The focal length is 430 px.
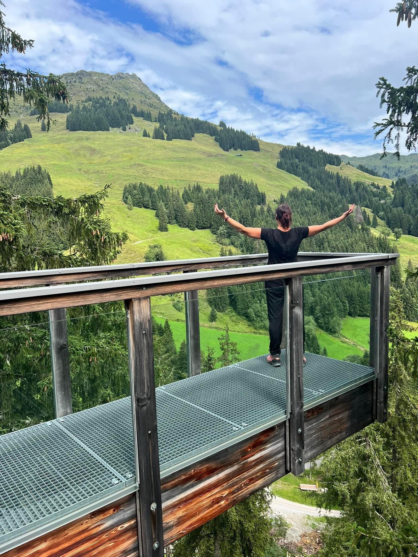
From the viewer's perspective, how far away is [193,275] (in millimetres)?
2381

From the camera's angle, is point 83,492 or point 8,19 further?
point 8,19

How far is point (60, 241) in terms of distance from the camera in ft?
30.0

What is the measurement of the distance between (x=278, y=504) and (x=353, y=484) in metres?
15.5

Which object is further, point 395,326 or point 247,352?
point 395,326

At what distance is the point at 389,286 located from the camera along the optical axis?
4.13 m

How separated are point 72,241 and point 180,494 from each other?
23.6 feet

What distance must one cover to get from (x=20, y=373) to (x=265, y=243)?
105 inches

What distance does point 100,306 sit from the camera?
3682 mm

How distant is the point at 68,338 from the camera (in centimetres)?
324

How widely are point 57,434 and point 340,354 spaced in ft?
8.01

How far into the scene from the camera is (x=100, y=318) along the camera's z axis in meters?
2.70

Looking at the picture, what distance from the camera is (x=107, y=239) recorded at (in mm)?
8984

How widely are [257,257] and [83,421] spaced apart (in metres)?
2.71

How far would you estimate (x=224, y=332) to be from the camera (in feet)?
10.6

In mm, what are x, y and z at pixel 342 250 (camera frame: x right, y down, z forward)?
(22112, -4656, 70625)

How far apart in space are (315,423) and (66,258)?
632 centimetres

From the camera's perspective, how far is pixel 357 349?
3965 mm

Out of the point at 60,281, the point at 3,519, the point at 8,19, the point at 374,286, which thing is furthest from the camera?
the point at 8,19

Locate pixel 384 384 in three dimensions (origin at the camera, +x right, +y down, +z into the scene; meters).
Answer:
(1.71, 1.03, 4.17)

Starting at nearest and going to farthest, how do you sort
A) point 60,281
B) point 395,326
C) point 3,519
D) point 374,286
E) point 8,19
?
1. point 3,519
2. point 60,281
3. point 374,286
4. point 8,19
5. point 395,326

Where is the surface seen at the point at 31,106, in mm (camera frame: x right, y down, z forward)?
(-3665, -3569, 8844)
